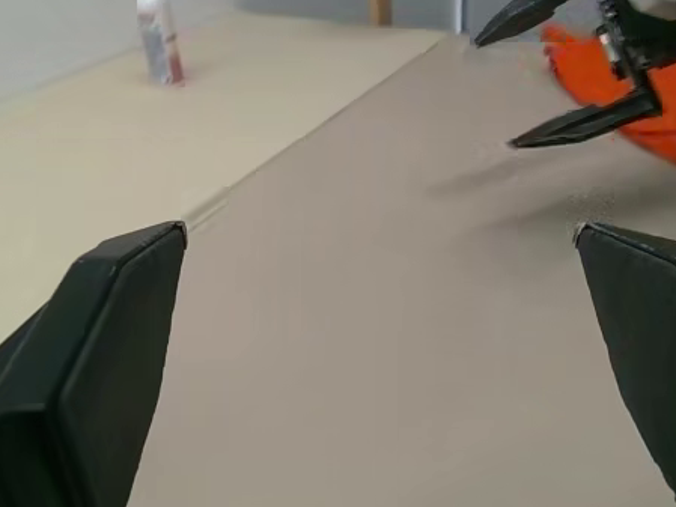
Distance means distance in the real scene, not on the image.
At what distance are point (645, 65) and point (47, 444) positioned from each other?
1.122ft

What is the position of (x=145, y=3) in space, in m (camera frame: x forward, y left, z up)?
(0.630, 0.213, 0.276)

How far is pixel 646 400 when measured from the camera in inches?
3.34

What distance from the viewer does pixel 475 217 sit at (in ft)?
1.350

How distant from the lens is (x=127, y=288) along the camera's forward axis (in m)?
0.075

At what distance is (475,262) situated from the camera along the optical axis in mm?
367

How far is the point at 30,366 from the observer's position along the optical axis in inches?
2.46

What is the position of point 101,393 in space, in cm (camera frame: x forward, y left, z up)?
(6.7, 2.7, -1.6)

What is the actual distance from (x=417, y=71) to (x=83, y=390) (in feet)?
2.262

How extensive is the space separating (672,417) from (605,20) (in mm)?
289

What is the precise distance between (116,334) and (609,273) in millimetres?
74

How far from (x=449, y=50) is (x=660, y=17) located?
1.576 ft

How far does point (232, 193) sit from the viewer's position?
470mm

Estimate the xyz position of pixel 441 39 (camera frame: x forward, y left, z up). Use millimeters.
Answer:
(790, -141, 291)

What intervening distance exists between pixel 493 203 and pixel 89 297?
0.382 m

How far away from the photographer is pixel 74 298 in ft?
0.231

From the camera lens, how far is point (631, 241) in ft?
0.291

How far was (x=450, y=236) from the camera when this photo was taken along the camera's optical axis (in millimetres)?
392

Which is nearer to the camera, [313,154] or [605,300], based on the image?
[605,300]
